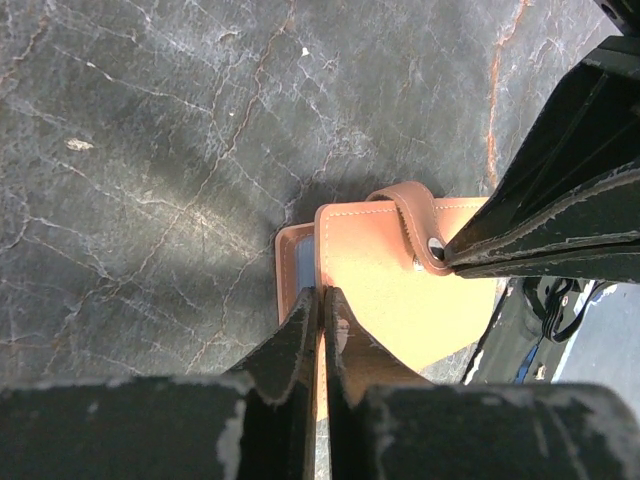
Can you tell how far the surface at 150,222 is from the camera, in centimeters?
12.5 cm
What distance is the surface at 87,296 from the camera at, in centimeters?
11.8 cm
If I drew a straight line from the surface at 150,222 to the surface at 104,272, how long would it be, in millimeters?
18 mm
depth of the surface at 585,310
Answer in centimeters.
35.3 cm
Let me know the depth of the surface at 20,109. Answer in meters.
0.103 m
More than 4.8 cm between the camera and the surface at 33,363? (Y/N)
Y
